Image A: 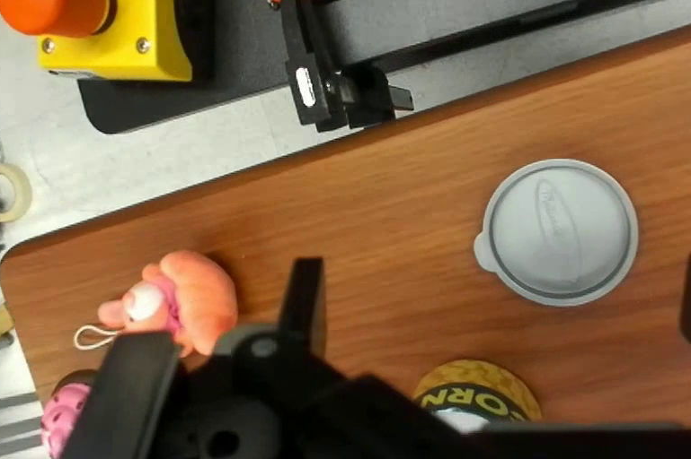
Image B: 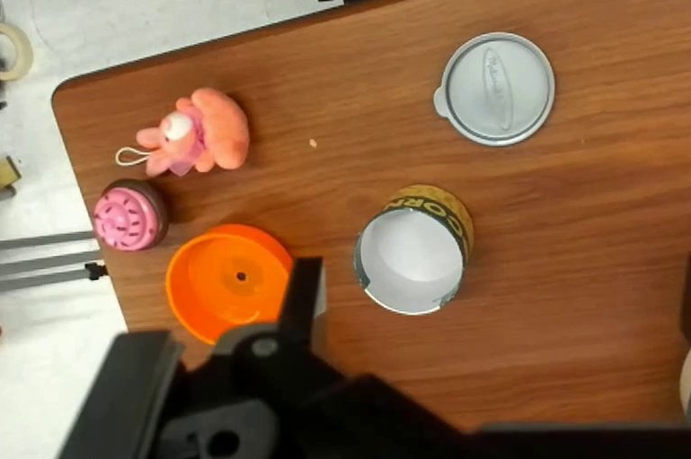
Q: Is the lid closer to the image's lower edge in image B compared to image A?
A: no
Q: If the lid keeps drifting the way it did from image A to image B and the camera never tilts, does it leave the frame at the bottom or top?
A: top
